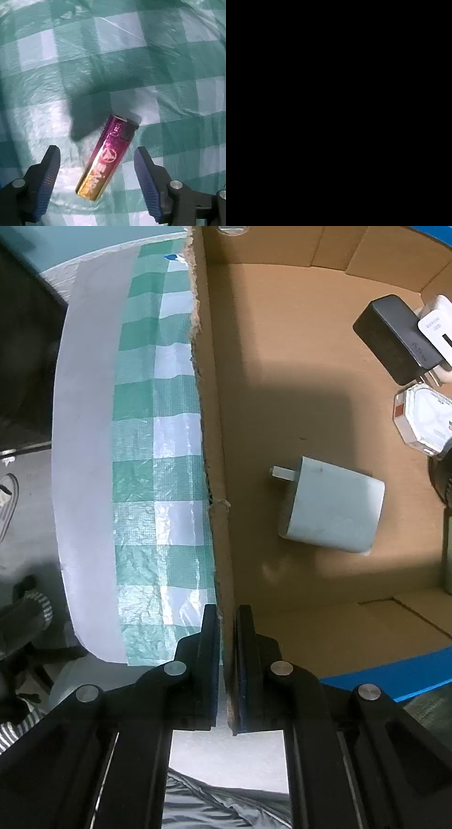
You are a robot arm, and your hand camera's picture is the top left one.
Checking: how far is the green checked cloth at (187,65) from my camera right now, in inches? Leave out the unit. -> 4.7
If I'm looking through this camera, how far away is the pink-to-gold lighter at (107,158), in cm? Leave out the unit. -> 12.9
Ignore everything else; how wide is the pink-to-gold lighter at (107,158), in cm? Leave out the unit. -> 2.3
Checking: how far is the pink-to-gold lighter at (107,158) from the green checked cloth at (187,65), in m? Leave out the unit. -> 0.095
